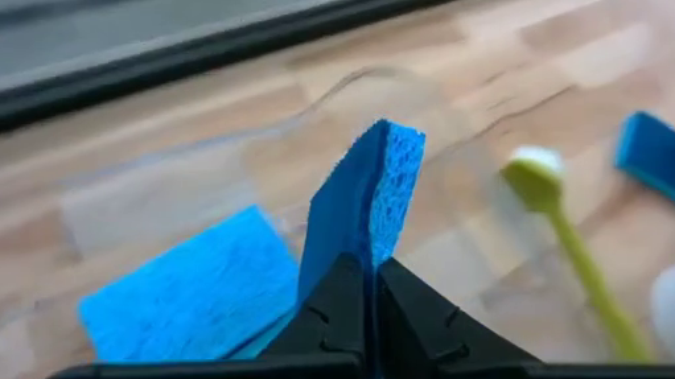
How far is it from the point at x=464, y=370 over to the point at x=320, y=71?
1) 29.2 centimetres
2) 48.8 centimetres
1
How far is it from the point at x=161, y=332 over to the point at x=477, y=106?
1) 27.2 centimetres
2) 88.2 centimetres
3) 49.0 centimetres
1
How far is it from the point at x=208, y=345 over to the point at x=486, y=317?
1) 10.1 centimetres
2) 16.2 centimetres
2
